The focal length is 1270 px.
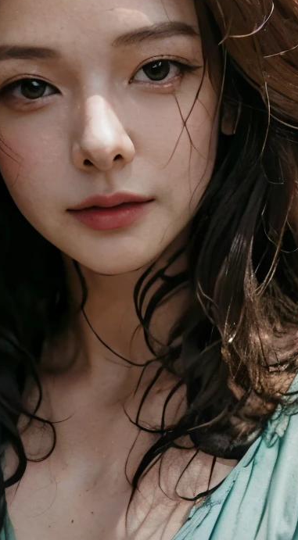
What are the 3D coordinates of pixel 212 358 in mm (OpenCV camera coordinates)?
(81, 112, 1619)

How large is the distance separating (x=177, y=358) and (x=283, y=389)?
0.18 m

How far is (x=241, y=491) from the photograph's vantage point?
1460 mm

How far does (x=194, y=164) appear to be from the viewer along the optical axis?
1567 mm

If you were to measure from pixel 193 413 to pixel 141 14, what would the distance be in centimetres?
48

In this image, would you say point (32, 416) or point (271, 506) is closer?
point (271, 506)

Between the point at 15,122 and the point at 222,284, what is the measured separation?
0.32 m

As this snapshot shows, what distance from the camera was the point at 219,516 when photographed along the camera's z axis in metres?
1.45

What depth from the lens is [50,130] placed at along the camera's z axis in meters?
1.53

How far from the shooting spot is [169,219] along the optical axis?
1.55 meters

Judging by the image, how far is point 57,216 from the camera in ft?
5.07

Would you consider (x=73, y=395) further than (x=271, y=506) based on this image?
Yes

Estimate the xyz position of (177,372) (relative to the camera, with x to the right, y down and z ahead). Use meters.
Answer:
(0.04, 0.13, 1.65)

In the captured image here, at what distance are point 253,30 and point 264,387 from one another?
0.42 m

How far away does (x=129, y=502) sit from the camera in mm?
1558

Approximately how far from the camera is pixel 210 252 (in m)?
1.62

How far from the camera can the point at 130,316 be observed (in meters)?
1.73

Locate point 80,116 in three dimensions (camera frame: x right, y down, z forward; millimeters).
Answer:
(-79, -178, 1496)

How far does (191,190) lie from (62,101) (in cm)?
19

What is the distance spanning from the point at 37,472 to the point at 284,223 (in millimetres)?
452
